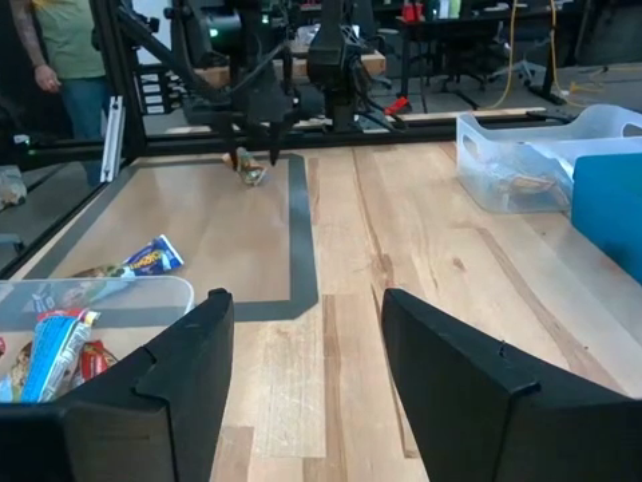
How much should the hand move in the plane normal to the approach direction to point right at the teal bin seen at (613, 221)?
Right 28.5 cm, down 6.2 cm
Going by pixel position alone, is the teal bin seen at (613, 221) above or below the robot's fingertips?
Above
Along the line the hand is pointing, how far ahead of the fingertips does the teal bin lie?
Approx. 26.5 cm
